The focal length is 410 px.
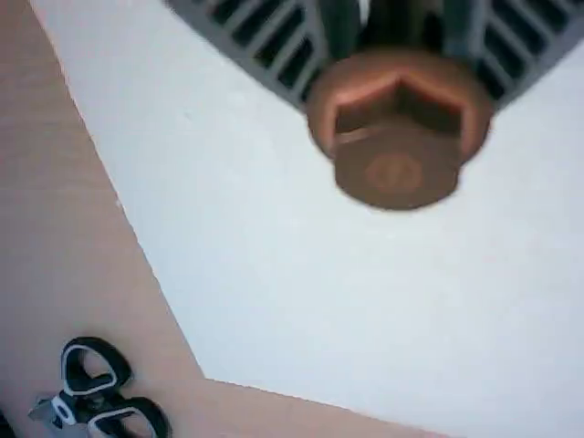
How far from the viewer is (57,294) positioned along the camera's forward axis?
19.4cm

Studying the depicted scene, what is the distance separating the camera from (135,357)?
0.677ft

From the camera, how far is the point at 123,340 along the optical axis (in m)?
0.204

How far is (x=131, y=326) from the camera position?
0.666 ft

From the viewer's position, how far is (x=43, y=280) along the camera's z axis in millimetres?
192

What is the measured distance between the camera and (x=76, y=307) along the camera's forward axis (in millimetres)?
197

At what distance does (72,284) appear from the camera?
19.6cm

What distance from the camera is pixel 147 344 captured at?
206mm
